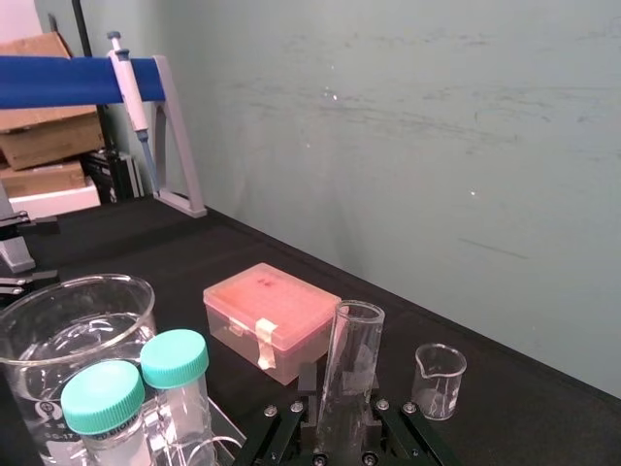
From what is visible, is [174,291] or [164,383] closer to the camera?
[164,383]

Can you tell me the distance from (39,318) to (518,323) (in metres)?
0.689

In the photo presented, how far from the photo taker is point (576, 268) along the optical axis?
1.879 feet

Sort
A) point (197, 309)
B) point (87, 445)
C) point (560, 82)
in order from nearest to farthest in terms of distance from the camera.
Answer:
point (87, 445)
point (197, 309)
point (560, 82)

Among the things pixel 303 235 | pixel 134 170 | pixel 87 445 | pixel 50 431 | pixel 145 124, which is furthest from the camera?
pixel 134 170

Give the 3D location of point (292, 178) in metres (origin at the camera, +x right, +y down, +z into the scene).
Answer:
(-0.056, -0.157, 0.982)

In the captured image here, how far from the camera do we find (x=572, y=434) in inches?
11.70

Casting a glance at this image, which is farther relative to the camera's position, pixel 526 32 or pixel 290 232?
pixel 290 232

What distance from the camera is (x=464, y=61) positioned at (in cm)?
59.8

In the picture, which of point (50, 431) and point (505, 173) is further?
point (505, 173)

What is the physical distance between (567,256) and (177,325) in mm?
564

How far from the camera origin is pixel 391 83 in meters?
0.699

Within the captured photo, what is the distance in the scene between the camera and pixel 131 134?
1635 millimetres

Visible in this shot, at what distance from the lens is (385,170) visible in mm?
768

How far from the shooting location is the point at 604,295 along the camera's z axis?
1.827 ft

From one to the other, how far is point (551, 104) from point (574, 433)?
1.429ft

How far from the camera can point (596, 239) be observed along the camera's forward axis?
544 mm

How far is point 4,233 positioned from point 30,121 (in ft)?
4.844

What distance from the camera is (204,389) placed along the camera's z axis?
0.221 meters

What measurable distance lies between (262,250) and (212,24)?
765 mm

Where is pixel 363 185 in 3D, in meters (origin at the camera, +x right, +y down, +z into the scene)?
(0.105, -0.114, 0.821)

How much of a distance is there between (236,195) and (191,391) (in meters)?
1.027

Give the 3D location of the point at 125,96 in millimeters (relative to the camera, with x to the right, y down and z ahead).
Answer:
(-295, -223, 593)
